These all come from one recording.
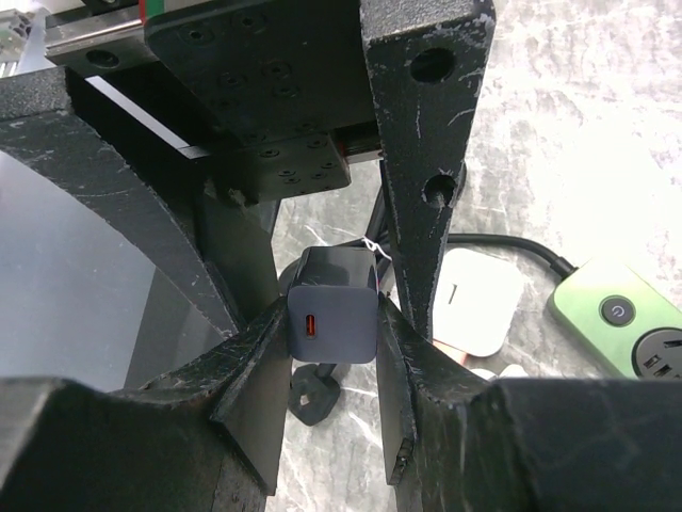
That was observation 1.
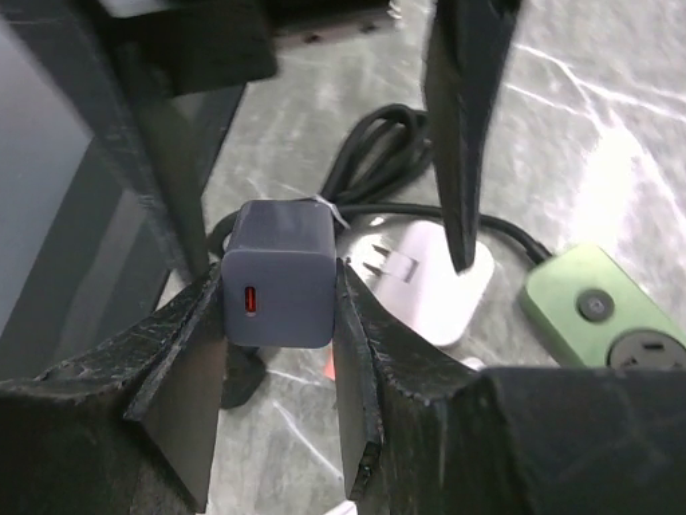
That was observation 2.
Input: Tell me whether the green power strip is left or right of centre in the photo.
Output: right
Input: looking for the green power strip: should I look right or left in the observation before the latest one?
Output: right
